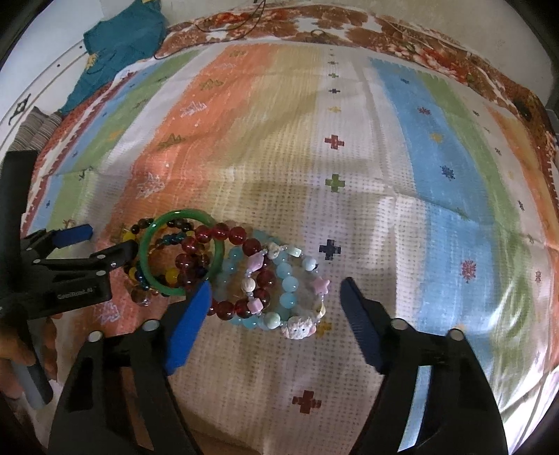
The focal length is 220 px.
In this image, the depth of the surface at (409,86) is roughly 26.6 centimetres.
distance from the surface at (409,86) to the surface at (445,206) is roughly 25.9 centimetres
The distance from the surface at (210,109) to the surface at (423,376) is 36.4 centimetres.
